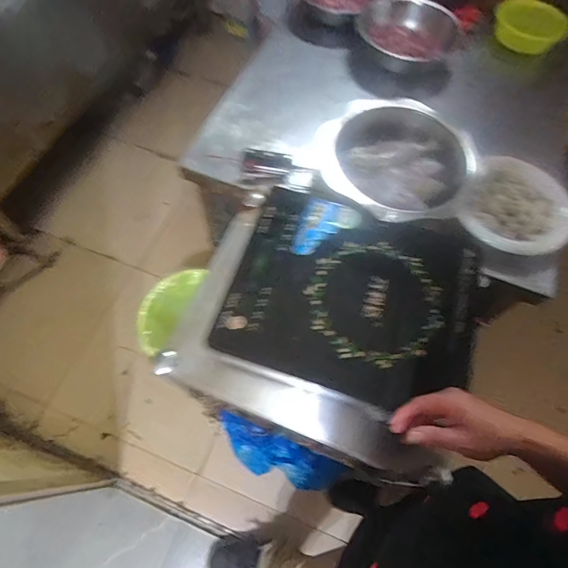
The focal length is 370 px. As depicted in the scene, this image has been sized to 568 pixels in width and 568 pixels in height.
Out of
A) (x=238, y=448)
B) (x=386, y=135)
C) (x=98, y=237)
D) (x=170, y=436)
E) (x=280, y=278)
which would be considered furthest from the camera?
(x=98, y=237)

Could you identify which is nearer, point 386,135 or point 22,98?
point 386,135

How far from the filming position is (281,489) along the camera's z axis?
1222mm

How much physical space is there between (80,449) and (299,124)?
1.228 metres

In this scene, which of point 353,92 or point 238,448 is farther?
point 238,448

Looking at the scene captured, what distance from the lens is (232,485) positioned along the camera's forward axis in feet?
3.982

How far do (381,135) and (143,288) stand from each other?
43.49 inches

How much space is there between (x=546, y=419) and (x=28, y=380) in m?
1.941

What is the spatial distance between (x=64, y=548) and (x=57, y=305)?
2.732ft

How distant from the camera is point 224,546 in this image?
1061mm

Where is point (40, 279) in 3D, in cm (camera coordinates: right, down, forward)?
(-97.8, -1.8, 146.8)

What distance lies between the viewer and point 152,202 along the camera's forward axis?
1.591 meters

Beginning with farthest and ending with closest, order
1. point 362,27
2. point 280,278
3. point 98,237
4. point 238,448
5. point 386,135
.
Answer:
point 98,237 > point 238,448 > point 362,27 > point 386,135 > point 280,278

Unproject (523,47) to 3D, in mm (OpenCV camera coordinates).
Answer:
(630, -622, 963)

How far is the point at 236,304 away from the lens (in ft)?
1.822

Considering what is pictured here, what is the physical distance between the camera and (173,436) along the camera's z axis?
1.275 m

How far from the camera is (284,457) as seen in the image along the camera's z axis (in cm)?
111.0

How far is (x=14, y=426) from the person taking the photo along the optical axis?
1240 millimetres

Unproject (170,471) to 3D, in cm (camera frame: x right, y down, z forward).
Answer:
(-37.5, 62.3, 121.2)

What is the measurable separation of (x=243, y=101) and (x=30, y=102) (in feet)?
3.154

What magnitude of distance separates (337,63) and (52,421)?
1.417 metres

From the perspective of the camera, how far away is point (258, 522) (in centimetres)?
116.3
